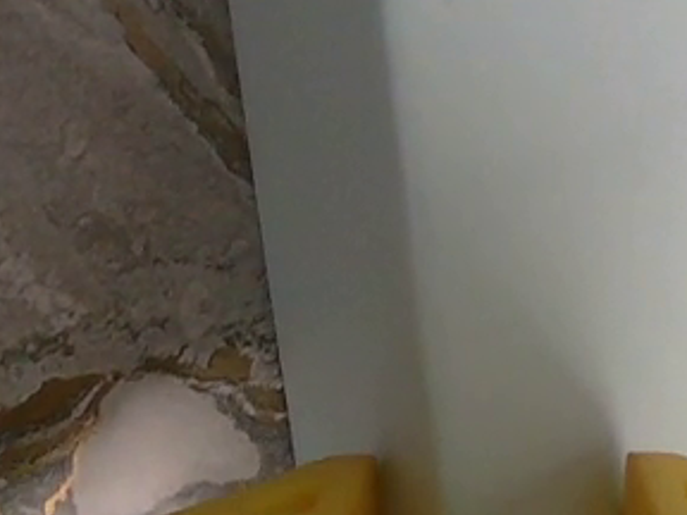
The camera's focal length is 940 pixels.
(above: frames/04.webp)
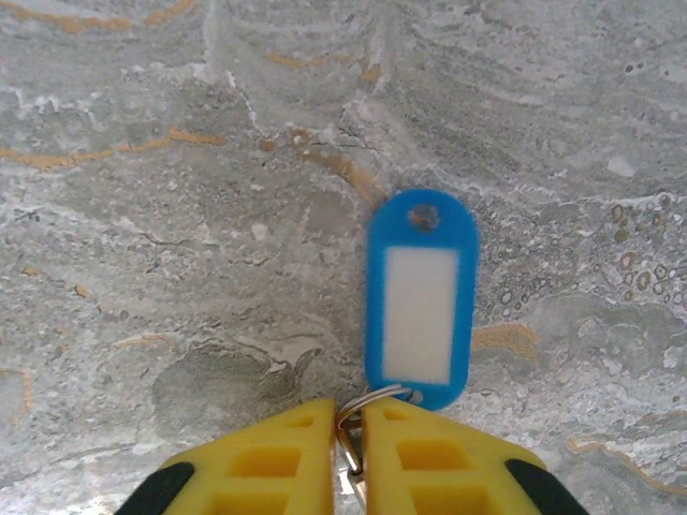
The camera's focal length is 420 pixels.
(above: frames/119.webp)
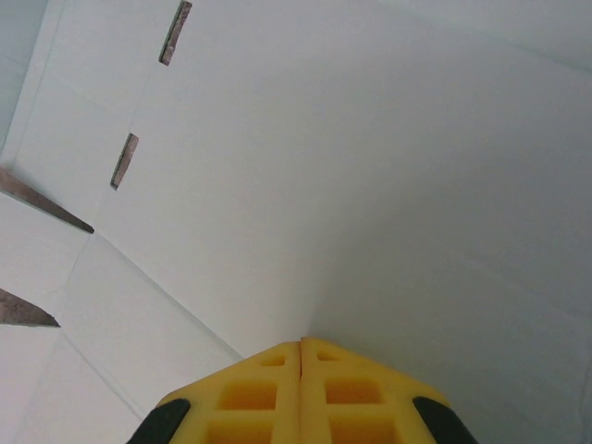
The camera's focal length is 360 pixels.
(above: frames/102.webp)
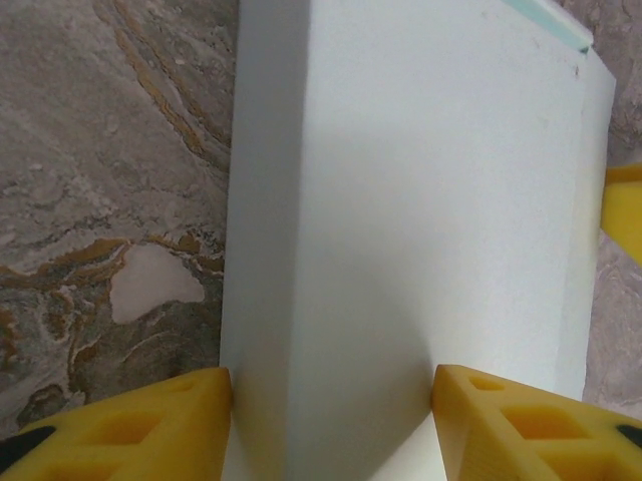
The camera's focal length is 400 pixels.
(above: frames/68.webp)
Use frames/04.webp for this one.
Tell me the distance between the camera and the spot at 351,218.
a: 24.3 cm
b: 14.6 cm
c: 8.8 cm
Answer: c
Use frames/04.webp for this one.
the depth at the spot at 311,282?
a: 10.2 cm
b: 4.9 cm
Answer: a
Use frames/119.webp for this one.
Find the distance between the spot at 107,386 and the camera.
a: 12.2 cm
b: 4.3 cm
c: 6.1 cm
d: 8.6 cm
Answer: d
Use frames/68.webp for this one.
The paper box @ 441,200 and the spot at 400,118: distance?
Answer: 2.2 cm
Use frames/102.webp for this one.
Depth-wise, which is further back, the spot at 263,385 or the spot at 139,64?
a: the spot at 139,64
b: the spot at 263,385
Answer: a
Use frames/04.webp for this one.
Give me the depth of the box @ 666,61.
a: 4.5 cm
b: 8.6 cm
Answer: b
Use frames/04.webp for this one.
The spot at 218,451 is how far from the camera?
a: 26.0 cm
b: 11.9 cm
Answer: b
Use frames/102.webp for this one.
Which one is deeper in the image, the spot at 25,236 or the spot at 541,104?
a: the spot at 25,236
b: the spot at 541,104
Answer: a
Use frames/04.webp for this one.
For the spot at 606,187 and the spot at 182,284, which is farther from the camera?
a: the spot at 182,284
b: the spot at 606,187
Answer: a
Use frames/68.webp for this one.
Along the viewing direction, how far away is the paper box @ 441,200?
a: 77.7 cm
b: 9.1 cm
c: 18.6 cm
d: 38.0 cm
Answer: b
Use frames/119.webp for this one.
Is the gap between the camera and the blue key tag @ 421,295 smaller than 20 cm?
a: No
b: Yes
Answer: b
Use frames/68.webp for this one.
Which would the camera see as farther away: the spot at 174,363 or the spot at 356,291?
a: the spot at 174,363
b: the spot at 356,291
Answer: a
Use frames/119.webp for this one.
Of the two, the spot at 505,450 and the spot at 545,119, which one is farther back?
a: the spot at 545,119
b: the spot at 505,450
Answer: a
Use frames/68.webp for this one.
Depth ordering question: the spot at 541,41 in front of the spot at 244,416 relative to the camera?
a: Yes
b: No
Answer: b
